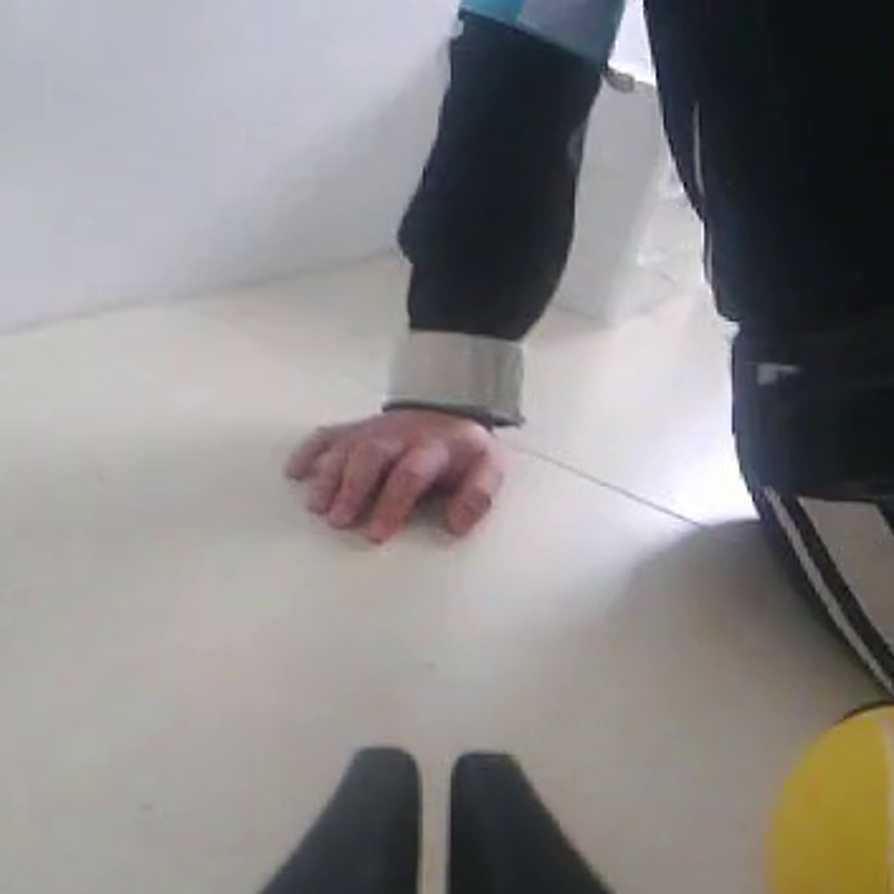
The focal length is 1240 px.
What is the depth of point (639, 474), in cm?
89.8
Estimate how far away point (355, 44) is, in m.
1.008
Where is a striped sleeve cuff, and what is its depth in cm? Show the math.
Position in the image: (462, 373)
Opposite edges: (394, 367), (521, 385)
Span in the image = √((521 - 394)² + (385 - 367)²) = 128 px
Actual span ≈ 8.5 cm
Distance = focal length × actual span / span in the image = 1240 × 8.5 / 128 = 82.3 cm
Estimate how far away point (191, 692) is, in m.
0.530
